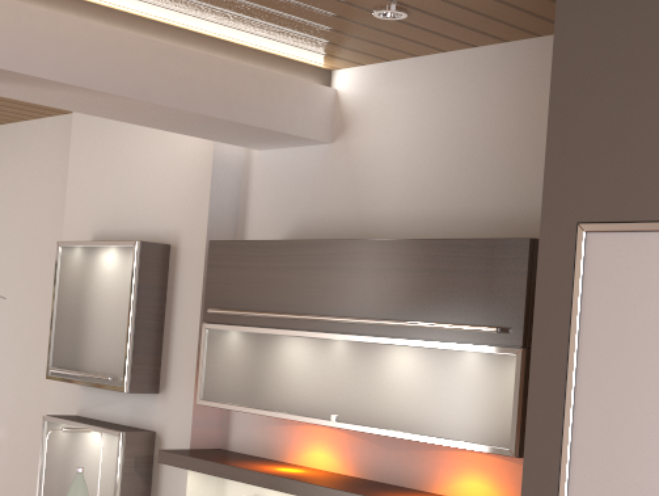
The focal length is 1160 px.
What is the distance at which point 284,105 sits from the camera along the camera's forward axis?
4.09m

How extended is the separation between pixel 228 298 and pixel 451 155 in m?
0.92

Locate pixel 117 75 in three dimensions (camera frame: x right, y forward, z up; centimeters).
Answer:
(-66, 359, 53)

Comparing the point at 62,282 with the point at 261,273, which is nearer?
the point at 261,273

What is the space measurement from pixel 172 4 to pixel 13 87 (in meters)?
0.56

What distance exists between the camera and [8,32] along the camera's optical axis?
333 cm

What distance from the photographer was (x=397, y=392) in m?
3.49

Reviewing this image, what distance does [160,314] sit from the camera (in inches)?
181

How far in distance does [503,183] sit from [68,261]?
6.71 ft

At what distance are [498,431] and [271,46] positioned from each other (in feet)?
5.10

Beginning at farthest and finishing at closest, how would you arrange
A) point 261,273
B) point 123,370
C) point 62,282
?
point 62,282 > point 123,370 > point 261,273

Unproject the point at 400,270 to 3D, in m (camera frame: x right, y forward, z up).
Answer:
(0.21, 3.53, -0.07)

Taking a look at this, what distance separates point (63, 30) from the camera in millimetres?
3456

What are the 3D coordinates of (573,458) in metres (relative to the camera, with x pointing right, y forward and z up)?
(0.56, 2.72, -0.49)

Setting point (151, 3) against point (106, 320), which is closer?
point (151, 3)

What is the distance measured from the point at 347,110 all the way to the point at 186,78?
68 cm

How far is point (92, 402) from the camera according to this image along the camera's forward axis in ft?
16.1

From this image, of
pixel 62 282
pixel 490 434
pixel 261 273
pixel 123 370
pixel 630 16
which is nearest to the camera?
pixel 630 16

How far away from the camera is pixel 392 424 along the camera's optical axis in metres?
3.50

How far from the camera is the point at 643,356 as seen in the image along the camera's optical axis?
262cm

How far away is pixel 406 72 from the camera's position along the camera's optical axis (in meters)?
4.03

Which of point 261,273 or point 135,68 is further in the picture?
point 261,273

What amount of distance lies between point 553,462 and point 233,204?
84.6 inches
